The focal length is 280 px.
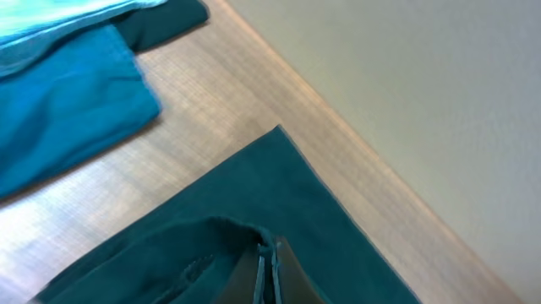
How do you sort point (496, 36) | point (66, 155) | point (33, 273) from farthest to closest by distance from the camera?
point (496, 36) > point (66, 155) > point (33, 273)

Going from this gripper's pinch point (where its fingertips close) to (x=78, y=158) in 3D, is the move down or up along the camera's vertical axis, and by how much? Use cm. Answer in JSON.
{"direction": "up", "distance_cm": 2.9}

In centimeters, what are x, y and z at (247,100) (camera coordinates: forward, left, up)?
(34.7, 3.0, 6.7)

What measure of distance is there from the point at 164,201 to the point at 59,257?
8.3 centimetres

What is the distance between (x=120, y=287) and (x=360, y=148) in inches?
14.41

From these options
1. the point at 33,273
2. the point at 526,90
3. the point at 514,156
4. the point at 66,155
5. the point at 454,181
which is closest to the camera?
the point at 33,273

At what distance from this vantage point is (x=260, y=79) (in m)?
0.375

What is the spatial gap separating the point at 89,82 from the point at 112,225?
121 mm

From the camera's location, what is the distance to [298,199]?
0.317 metres

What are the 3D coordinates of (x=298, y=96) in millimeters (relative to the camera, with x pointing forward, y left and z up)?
(405, -41, 83)

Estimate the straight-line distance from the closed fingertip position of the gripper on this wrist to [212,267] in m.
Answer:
0.166

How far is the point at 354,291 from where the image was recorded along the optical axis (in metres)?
0.312

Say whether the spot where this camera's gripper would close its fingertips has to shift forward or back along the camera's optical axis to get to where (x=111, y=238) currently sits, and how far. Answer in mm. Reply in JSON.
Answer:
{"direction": "forward", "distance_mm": 120}

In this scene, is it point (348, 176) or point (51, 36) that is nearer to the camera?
point (51, 36)

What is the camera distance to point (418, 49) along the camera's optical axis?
319 mm

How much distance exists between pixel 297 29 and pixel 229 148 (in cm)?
19.3

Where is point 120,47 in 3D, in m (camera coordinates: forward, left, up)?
(0.258, 0.143, 0.100)

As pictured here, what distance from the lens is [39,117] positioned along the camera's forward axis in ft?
0.662

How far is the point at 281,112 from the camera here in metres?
0.373

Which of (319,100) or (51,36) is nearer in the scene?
(51,36)

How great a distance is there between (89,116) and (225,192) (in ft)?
0.443

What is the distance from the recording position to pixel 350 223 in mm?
348

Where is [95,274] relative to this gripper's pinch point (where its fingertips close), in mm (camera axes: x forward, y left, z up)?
(100, 125, -54)

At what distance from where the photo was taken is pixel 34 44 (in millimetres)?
215

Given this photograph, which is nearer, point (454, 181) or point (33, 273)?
point (33, 273)

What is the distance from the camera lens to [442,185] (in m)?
0.440

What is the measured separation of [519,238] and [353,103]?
0.354 m
